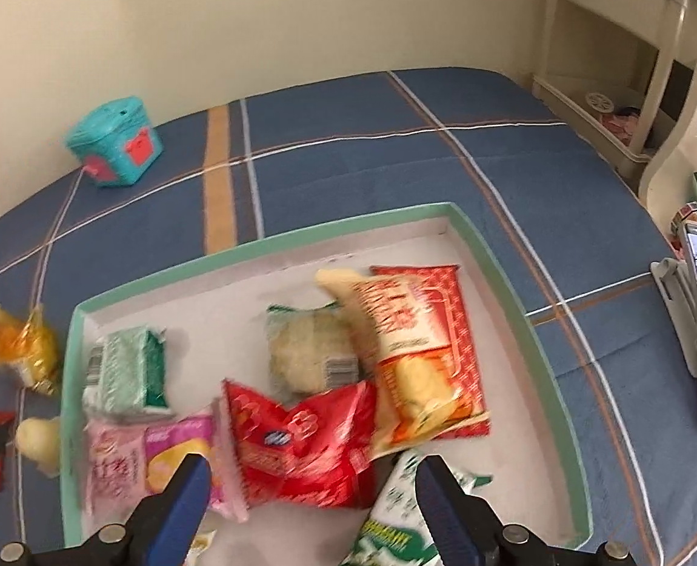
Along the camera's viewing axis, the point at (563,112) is 439 mm out.
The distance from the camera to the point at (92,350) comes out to 203 mm.
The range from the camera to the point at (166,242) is 288 mm.
